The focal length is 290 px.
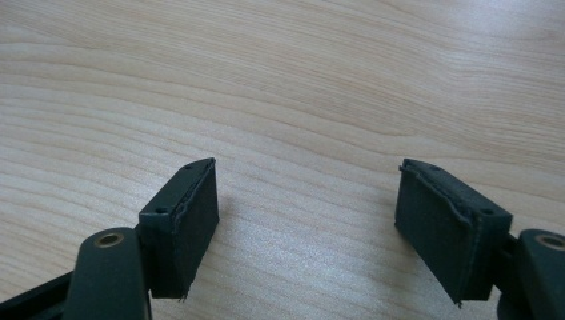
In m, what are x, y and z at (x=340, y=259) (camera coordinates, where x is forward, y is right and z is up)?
(0.100, 0.020, -0.034)

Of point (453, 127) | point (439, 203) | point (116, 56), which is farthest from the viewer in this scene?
point (116, 56)

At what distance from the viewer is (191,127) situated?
0.13 m

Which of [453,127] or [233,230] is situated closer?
[233,230]

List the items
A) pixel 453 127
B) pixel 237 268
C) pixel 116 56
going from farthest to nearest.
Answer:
pixel 116 56 → pixel 453 127 → pixel 237 268

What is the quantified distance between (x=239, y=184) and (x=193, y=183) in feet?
0.12

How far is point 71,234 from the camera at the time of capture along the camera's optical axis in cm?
10.4

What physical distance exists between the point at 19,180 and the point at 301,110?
4.67 inches

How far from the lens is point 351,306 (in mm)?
93

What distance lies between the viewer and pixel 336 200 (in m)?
0.11

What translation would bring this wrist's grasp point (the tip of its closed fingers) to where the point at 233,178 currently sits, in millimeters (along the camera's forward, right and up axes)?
(2, -28, -1)

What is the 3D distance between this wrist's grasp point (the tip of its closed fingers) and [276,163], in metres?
0.01

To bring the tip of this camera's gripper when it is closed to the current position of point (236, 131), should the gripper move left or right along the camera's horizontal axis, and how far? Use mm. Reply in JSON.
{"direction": "left", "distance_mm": 28}

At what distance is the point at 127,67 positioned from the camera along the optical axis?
145 mm

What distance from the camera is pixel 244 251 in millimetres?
101

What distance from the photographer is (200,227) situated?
0.261ft

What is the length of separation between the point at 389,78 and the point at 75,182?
5.71 inches

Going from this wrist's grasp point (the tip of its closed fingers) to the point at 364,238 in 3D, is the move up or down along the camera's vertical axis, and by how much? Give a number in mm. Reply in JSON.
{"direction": "down", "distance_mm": 21}

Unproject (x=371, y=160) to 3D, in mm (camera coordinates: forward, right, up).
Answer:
(118, 36, 0)

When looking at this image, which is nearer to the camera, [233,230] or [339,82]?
[233,230]

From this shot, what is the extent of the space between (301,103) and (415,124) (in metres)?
0.05

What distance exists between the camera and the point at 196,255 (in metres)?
0.08

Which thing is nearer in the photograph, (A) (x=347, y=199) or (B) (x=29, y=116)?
(A) (x=347, y=199)

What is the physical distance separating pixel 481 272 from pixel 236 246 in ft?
0.23

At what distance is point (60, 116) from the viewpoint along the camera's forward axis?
0.13 m

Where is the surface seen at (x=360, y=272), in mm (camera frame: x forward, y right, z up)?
(97, 26, -38)

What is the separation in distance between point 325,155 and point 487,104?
0.08m
